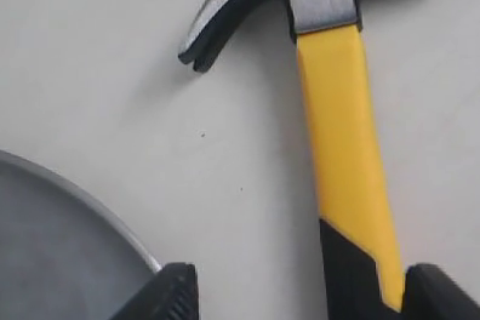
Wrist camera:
Q1. lateral/vertical alignment correction for the hammer seen at (348, 129)
Use mm.
A1. right: 19 / up: 2

Q2. Is the gripper currently to the right of the plate seen at (11, 275), so that it must move left? Return a boolean.
A2. true

Q3. What depth does the camera see the plate seen at (11, 275) at in mm? Just the number.
A3. 249

Q4. how far till the fingertips are even with the hammer seen at (348, 129)
Use mm. Just the number.
A4. 99

